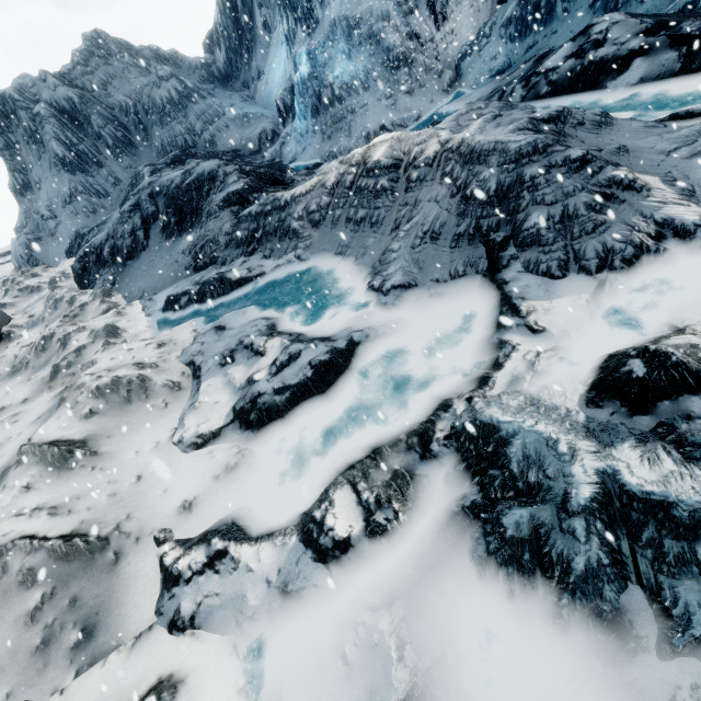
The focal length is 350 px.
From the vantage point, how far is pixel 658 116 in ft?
26.8

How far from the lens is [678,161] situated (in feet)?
20.8

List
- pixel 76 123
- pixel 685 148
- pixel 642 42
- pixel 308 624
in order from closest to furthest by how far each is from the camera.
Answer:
pixel 308 624, pixel 685 148, pixel 642 42, pixel 76 123

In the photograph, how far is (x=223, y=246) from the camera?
13188 mm

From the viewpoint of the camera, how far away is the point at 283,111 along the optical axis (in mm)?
23750

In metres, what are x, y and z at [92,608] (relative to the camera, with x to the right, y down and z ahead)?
(-3.42, 3.42, 4.64)

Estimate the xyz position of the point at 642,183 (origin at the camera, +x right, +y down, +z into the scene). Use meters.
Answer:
(4.88, -2.79, 5.86)

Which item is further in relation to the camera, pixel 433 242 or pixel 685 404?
pixel 433 242

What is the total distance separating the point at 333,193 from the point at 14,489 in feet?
33.7

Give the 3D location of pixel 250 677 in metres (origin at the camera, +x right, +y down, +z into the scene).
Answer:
(-1.11, 3.63, 3.89)

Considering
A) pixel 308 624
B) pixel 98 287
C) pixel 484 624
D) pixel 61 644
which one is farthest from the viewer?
pixel 98 287

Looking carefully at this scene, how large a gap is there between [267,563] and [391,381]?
3215 mm

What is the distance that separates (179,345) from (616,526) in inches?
377

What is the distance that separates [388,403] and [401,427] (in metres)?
0.73

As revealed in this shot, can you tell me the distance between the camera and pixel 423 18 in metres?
17.2

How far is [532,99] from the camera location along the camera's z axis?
11.8 meters

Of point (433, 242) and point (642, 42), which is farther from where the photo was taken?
point (642, 42)

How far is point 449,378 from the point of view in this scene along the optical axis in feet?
18.2

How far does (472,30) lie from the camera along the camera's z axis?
16609 mm

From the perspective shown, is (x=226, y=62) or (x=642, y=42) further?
(x=226, y=62)

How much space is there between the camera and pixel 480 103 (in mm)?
11383

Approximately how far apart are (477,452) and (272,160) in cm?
2288

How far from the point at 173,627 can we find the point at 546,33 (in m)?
21.7
